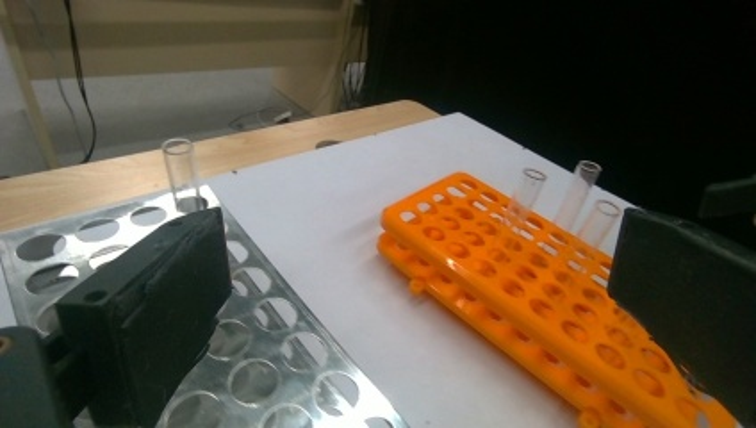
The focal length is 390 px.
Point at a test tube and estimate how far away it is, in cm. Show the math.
Location: (587, 173)
Edge pixels: (559, 225), (591, 163)
Size in pixels = sqrt((591 - 559)^2 + (225 - 163)^2) = 70 px
Real size ≈ 5.4 cm
Distance = focal length * real size / size in pixels = 390 * 5.4 / 70 = 30.1 cm
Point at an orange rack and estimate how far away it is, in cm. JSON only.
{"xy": [517, 280], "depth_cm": 26.7}
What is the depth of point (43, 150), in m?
1.317
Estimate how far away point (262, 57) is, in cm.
158.0
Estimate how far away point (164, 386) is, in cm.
6.7
